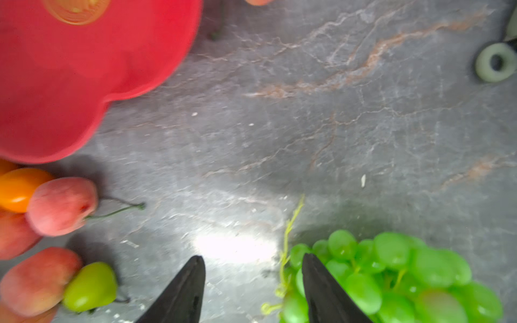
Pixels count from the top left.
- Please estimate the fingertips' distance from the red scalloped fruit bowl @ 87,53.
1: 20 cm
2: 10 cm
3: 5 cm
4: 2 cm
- 1
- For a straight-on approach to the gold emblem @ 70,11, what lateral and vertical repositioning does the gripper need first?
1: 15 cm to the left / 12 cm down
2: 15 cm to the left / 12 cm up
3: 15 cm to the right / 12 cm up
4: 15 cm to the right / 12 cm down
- 2
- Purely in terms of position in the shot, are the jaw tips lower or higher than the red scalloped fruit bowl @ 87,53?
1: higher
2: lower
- 2
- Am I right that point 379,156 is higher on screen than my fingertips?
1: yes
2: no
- 1
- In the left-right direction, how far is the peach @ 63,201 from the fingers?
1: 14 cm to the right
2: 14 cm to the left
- 2
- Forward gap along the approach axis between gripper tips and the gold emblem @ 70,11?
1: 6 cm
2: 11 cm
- 2
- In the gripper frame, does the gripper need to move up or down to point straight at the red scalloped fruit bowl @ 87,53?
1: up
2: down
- 1
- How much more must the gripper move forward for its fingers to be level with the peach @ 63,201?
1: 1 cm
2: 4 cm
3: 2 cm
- 2
